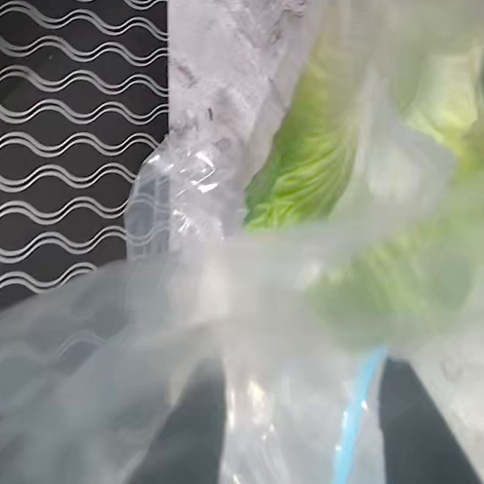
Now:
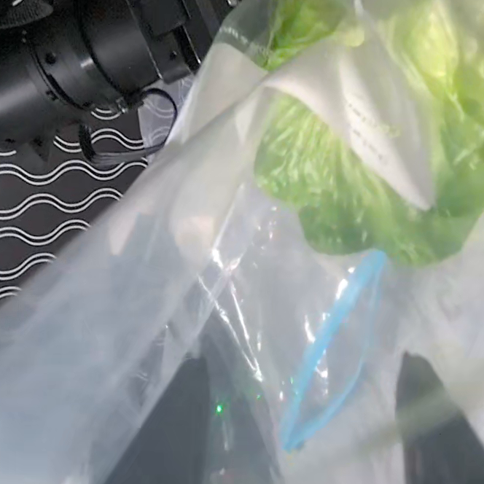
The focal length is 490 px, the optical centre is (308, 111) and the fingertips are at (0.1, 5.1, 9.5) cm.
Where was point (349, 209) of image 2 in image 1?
[367, 292]
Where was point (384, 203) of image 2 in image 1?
[396, 278]
